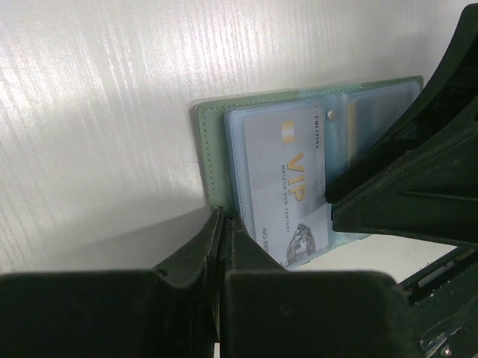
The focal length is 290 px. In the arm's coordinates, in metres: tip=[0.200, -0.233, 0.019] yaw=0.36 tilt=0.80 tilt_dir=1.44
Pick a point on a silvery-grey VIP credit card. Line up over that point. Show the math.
Silvery-grey VIP credit card: pixel (287, 186)
Where the gripper would land: (223, 215)
Offset right in the image: about 0.033 m
Offset up in the image: about 0.014 m
Image right, in the arm's axes = (cos(yaw), sin(yaw)) = (cos(0.36), sin(0.36)) = (0.936, 0.352)
Image up, in the arm's axes = (-sin(yaw), cos(yaw)) = (-0.352, 0.936)
Move = offset right * image right + offset up * image up = 0.033 * (0.936, 0.352) + 0.014 * (-0.352, 0.936) = (0.026, 0.025) m
New position = tip + move = (0.200, -0.233) + (0.026, 0.025) = (0.226, -0.208) m
Length of the move = sqrt(0.026^2 + 0.025^2) = 0.036 m
Lined up to begin with (within 0.02 m)? 0.036 >= 0.02, so no
